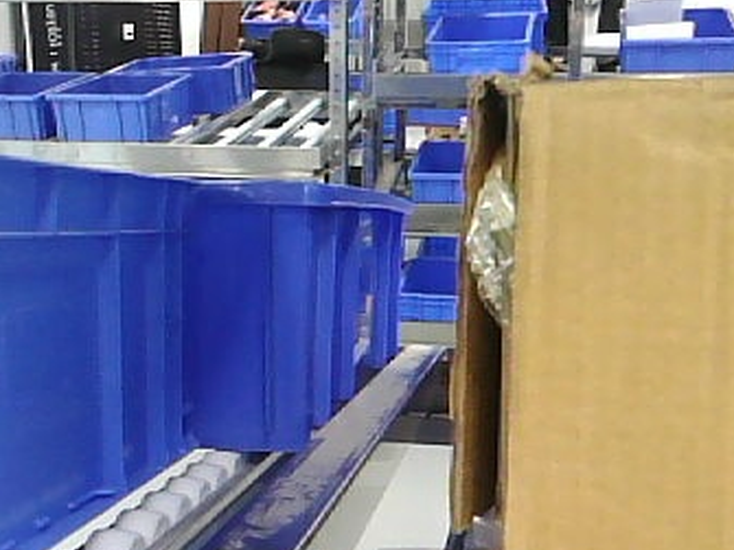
<question>What's the depth of the blue bin near (112,108) in this frame?
(1) 0.90 m (2) 0.54 m (3) 1.52 m (4) 2.56 m</question>
<answer>(4) 2.56 m</answer>
<question>I'd like the real length of the blue bin near (112,108), please.
(1) 0.32 m (2) 0.66 m (3) 1.36 m</question>
<answer>(1) 0.32 m</answer>
